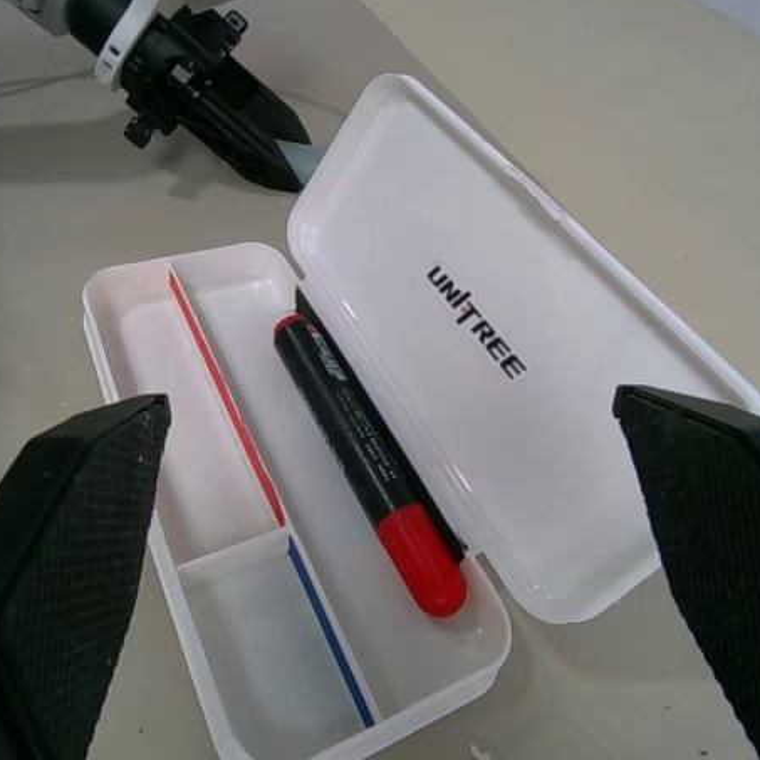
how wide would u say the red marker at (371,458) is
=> 1.7 cm
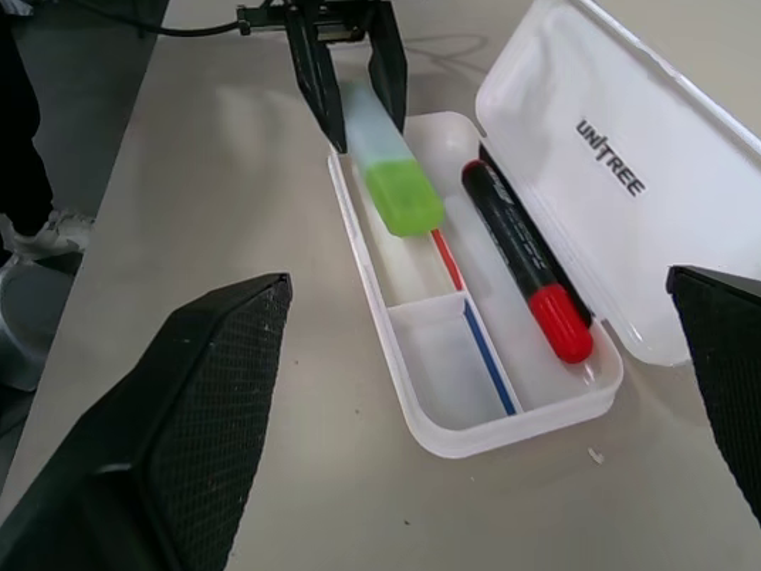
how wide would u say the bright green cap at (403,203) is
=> 2.7 cm
